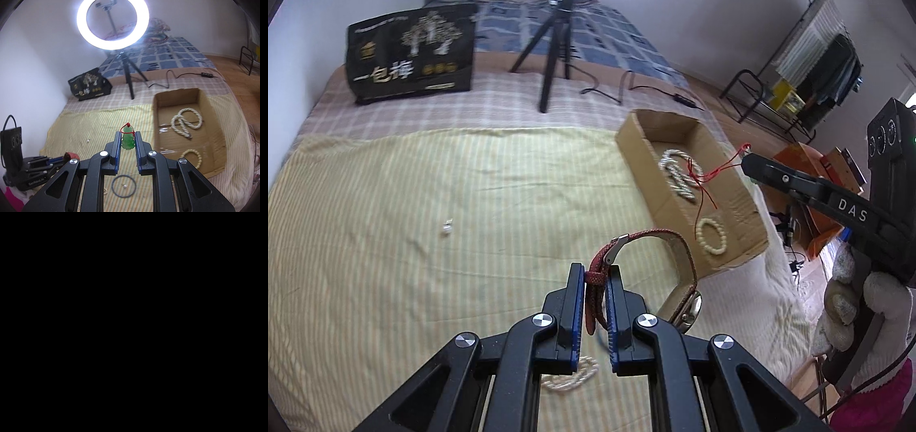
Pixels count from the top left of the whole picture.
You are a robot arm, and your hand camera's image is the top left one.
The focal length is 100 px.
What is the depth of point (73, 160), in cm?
6.5
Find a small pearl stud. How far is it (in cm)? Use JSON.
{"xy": [124, 185], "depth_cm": 21.1}
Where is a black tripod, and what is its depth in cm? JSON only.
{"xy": [127, 74], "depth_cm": 40.1}
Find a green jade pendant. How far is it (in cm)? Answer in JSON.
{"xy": [127, 141], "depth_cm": 11.8}
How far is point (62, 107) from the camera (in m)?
0.60
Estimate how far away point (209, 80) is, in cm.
34.5
